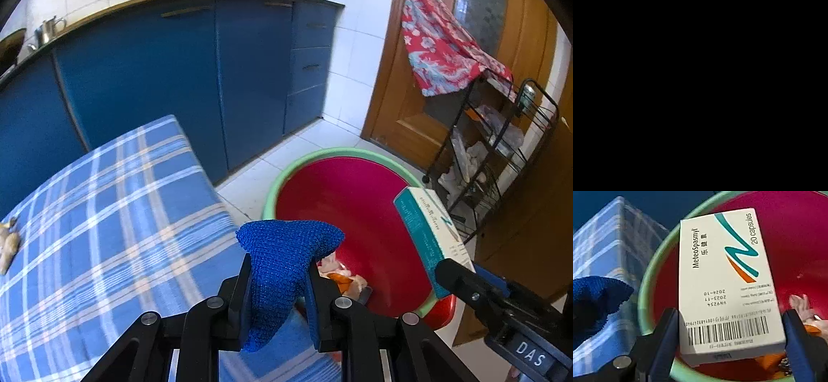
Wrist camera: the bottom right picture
the white medicine box located at <726, 277> width, estimated:
4.9 centimeters
distant one of the white medicine box located at <726, 277>, the cloth located at <592, 298>:
The cloth
